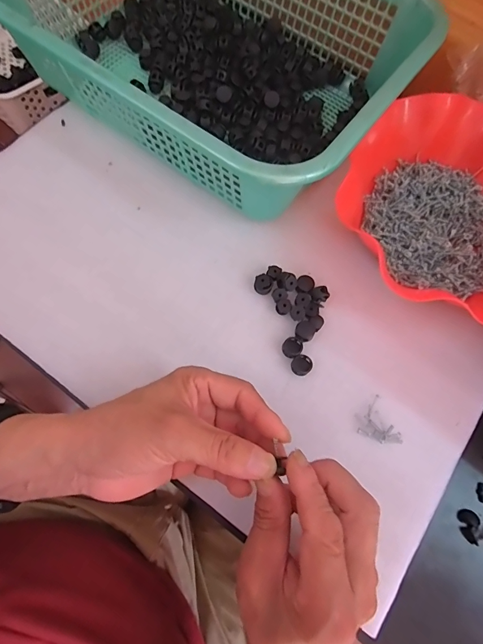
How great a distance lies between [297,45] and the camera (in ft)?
1.448

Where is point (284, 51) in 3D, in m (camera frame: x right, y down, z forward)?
(0.051, -0.321, 0.437)

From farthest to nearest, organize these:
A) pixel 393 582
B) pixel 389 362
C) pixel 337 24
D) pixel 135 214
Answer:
pixel 337 24, pixel 135 214, pixel 389 362, pixel 393 582

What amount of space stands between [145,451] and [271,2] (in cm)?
51.2

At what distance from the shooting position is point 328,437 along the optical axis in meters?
0.303

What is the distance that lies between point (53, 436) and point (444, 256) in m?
0.351

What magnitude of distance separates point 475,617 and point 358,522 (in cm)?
17.8

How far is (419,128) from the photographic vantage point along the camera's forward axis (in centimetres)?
37.3

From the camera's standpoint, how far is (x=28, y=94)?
56.3cm

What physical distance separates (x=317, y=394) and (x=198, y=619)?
0.867 ft

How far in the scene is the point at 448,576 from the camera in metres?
0.285

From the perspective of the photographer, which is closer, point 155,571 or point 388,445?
point 388,445

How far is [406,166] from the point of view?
1.253 ft

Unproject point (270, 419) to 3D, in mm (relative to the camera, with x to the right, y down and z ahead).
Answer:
(18, 61, 231)

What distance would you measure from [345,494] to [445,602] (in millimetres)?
169

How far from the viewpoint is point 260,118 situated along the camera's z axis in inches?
15.34

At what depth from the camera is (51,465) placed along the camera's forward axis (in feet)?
0.720

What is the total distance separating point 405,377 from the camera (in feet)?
1.075

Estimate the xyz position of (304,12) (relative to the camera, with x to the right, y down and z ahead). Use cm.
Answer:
(7.2, -35.5, 42.3)

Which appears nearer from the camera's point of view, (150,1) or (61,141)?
(61,141)

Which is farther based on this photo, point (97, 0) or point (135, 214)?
point (97, 0)

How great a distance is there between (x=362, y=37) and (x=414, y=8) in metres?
0.057

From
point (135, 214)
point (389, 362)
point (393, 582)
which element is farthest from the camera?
point (135, 214)
